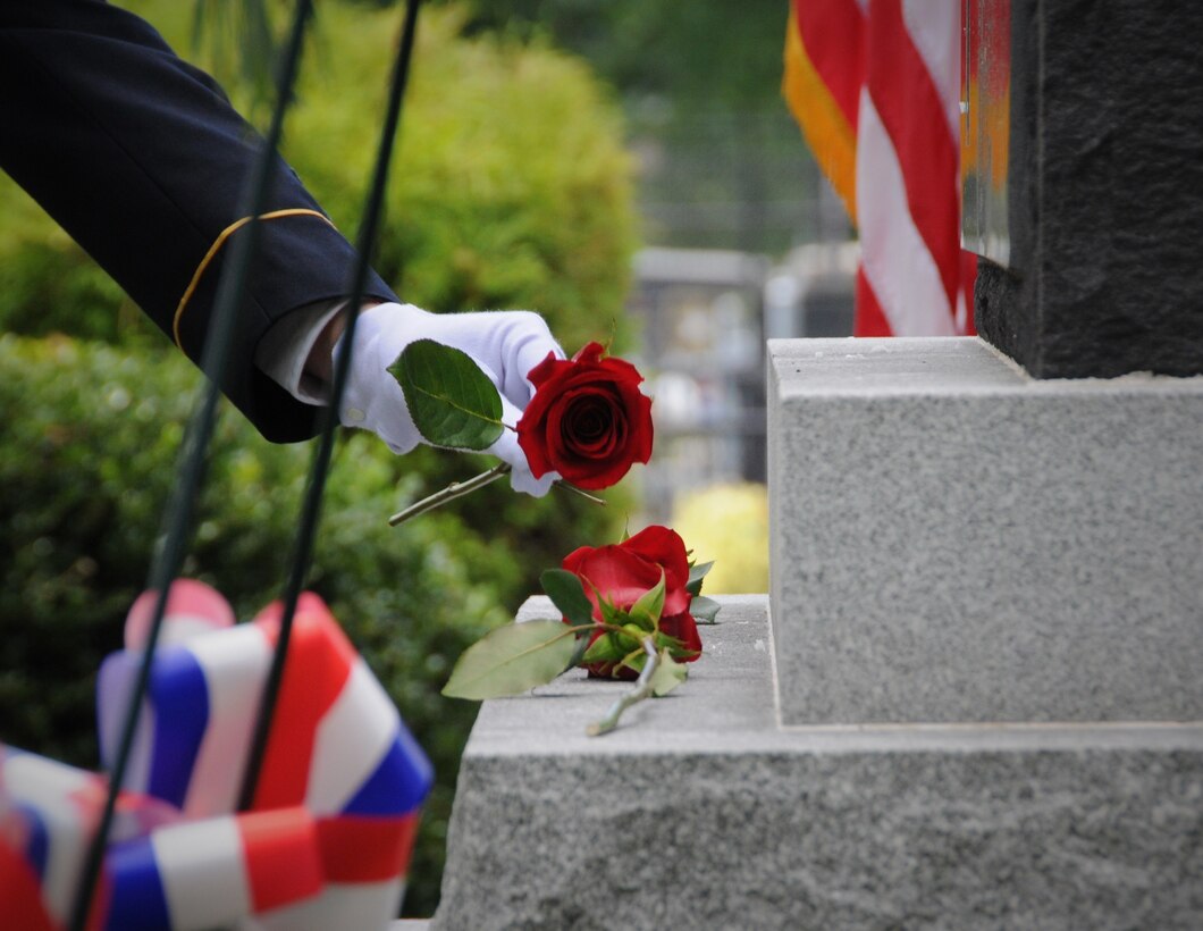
Identify whichever of the surface at (1109, 489) and the white glove at (457, 330) lies farther from the camera.
the white glove at (457, 330)

Identify whichever of the surface at (538, 757) and the rose bloom at (634, 583) lies farther from the camera.
the rose bloom at (634, 583)

Depth to the rose lying on ledge at (602, 626), please. Answer in mm.
1016 mm

depth of the surface at (1145, 553)
Answer in mm.
910 mm

